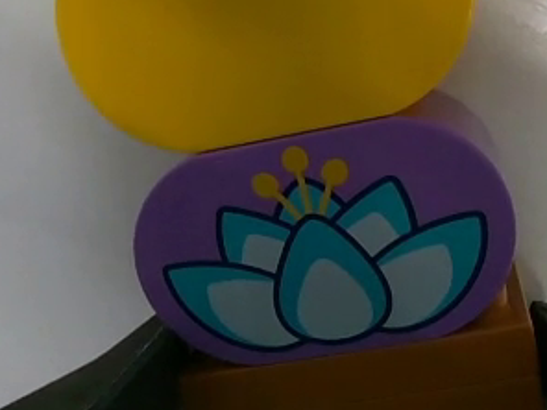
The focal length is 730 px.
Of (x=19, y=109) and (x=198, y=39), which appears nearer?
(x=198, y=39)

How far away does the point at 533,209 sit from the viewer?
0.137 meters

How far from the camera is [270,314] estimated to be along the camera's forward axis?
11.8 centimetres

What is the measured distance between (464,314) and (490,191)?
0.021 meters

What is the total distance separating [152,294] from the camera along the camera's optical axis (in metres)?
0.121

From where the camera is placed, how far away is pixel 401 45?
0.099m

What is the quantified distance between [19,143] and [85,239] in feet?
0.079

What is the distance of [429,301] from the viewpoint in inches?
4.44

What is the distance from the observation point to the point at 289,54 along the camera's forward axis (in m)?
0.102

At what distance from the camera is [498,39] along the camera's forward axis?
0.129 meters

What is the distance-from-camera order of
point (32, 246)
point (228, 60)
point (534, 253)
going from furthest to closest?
1. point (32, 246)
2. point (534, 253)
3. point (228, 60)

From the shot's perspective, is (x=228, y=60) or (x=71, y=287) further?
(x=71, y=287)

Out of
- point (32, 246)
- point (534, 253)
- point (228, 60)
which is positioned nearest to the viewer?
point (228, 60)

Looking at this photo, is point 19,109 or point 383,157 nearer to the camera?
point 383,157

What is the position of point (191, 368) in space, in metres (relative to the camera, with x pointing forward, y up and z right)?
(0.130, -0.029, -0.014)

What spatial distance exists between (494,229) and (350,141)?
0.026 m

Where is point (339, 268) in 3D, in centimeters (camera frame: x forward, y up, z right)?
(11.3, -1.0, 1.0)

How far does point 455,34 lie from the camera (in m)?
0.098

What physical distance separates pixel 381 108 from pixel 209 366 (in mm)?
54

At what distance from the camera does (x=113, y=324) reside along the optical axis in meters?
0.168

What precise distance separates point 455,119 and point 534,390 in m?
0.047

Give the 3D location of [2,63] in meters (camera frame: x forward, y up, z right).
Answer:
(0.155, 0.028, -0.054)

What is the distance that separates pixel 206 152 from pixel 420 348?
46 mm
